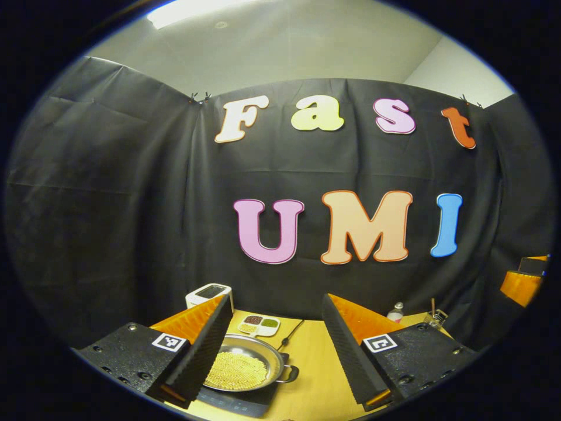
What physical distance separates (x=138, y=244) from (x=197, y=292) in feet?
1.157

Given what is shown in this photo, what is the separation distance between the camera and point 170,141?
0.797m

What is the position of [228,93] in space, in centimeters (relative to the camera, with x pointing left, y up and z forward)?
(30.5, 79.5, 87.8)

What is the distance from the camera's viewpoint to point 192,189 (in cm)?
88.3

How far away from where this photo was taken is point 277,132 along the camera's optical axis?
76.3 cm

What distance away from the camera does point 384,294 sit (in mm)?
600

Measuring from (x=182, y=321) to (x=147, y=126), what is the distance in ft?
3.120

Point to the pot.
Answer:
(241, 369)

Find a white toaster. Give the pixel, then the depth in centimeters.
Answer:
[207,294], 63.9 centimeters

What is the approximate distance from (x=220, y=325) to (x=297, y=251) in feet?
2.016

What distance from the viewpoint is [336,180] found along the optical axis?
0.677 meters

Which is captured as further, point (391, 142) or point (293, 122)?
point (293, 122)

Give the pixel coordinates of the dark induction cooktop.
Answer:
[242,400]

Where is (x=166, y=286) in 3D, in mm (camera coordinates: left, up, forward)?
(586, -444, 760)

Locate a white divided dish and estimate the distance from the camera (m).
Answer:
[259,325], 0.619 m

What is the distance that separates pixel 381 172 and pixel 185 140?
99.1cm

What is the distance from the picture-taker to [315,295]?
67.6 centimetres

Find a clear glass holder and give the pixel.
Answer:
(434, 321)

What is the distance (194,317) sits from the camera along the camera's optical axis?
9.6 centimetres

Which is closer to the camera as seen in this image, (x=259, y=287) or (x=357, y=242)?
(x=357, y=242)

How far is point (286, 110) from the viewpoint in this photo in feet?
2.495
